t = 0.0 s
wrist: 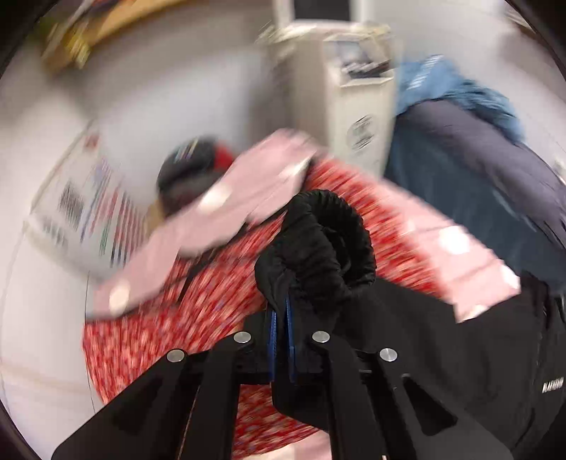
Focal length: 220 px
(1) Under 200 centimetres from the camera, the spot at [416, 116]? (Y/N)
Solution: Y.
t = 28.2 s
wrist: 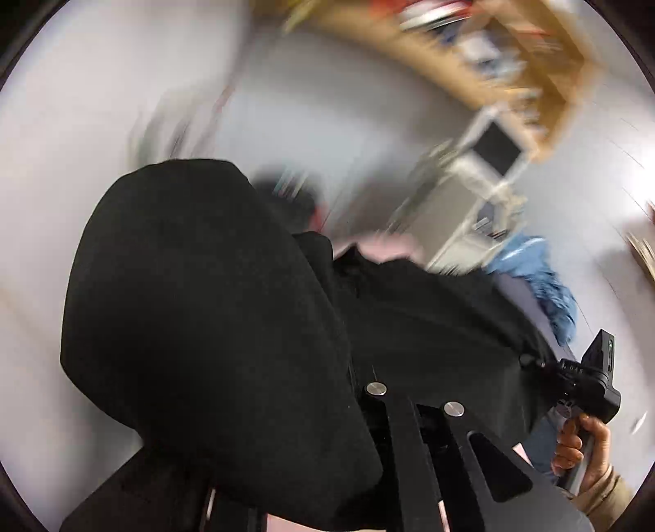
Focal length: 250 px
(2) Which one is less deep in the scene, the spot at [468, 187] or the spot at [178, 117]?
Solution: The spot at [178, 117], by the look of it.
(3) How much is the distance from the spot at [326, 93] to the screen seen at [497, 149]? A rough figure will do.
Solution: Straight line: 74 centimetres.
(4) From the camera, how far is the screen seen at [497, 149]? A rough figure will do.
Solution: About 76 centimetres.
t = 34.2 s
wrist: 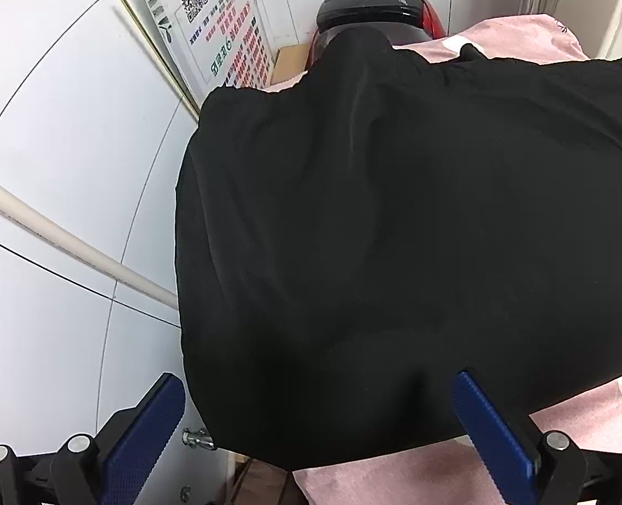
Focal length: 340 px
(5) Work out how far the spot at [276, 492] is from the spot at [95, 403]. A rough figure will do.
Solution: 50 centimetres or so.
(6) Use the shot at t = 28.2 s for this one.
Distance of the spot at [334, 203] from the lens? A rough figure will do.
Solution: About 128 centimetres from the camera.
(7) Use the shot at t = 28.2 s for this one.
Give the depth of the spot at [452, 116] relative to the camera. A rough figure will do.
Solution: Its depth is about 91 centimetres.
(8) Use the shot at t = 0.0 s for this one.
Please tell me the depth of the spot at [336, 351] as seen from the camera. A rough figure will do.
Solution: Roughly 7 centimetres.
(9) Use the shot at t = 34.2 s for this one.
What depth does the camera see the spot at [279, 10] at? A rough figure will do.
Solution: Maybe 98 centimetres.
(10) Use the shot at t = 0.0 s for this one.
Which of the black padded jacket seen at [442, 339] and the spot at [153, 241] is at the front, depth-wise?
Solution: I'd say the black padded jacket seen at [442, 339].
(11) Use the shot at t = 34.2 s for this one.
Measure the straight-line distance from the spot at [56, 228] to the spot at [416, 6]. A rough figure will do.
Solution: The distance is about 94 centimetres.
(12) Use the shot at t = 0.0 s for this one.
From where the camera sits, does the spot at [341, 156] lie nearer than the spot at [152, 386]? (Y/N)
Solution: N.
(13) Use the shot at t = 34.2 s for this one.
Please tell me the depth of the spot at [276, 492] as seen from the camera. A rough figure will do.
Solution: Around 65 centimetres.
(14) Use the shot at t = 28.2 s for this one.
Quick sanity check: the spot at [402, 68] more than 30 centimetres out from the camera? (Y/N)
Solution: Y.
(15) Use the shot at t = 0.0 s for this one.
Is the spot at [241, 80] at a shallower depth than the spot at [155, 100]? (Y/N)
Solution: N.
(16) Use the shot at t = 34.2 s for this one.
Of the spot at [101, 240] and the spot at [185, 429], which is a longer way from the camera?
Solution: My answer is the spot at [185, 429].
